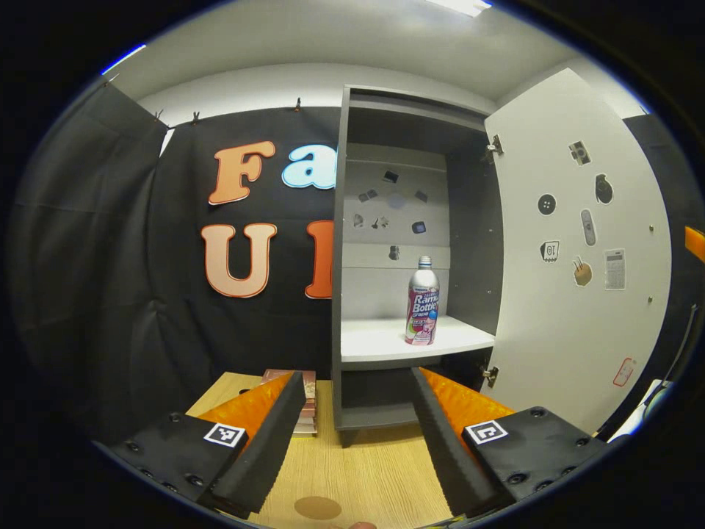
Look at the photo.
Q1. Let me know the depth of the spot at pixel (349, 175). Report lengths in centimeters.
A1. 67.0

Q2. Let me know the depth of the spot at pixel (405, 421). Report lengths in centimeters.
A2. 44.5

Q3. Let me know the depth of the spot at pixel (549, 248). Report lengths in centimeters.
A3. 30.1

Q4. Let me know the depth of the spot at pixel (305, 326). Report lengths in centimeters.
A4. 86.1

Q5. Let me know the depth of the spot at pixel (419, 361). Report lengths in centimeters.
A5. 72.2

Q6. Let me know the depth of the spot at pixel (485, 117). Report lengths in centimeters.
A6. 42.1

